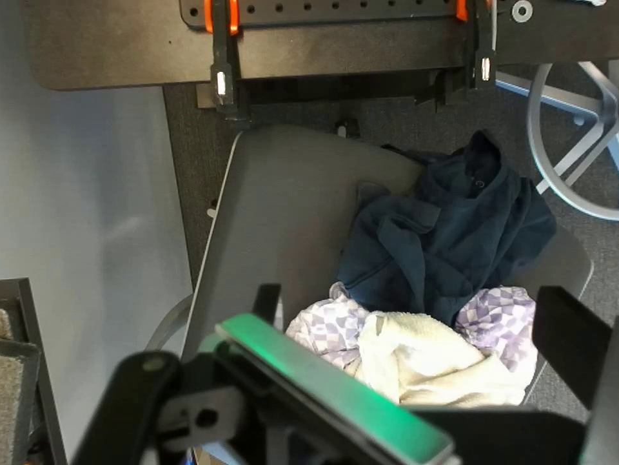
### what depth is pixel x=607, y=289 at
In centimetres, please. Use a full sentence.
The camera sees pixel x=607, y=289 at a depth of 138.7 cm.

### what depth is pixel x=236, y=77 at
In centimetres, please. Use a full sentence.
The camera sees pixel x=236, y=77 at a depth of 44.6 cm.

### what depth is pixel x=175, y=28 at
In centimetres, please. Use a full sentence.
The camera sees pixel x=175, y=28 at a depth of 45.0 cm.

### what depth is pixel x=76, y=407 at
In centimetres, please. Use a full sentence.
The camera sees pixel x=76, y=407 at a depth of 67.2 cm.

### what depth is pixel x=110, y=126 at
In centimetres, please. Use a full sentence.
The camera sees pixel x=110, y=126 at a depth of 89.3 cm.

